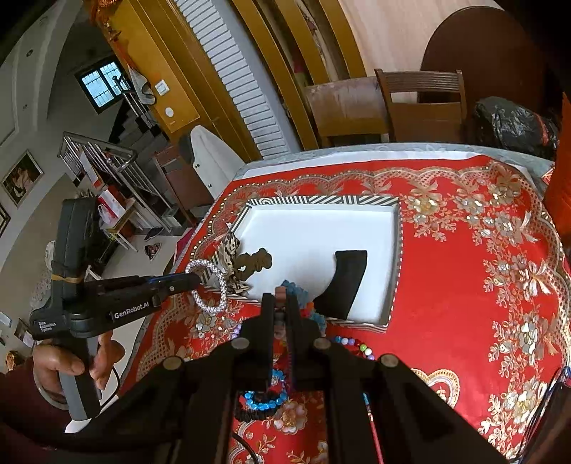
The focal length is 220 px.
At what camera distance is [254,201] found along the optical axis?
0.497 metres

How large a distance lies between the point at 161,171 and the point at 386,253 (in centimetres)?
122.6

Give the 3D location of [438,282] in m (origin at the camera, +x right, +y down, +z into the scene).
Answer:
(0.236, 0.056, 0.250)

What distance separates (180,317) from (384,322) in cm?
37.2

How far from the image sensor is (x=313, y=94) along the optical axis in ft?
2.671

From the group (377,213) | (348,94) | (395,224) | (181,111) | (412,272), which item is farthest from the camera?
(181,111)

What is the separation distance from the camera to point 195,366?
69 millimetres

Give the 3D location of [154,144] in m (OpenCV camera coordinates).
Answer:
(-1.834, -1.505, 2.700)

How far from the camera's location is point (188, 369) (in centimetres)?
6.8

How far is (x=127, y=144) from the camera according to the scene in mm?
2818

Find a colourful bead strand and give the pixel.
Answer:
(296, 287)

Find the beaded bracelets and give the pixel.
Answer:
(352,342)

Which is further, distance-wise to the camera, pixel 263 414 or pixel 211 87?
pixel 211 87

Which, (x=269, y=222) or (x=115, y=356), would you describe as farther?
(x=269, y=222)

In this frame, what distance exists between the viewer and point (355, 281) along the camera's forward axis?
28.4cm

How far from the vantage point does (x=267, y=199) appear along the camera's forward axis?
0.475 m

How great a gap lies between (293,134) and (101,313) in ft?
4.403

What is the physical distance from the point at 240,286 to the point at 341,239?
18.8 cm

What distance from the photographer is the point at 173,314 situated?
0.413 m

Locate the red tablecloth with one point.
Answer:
(464,271)
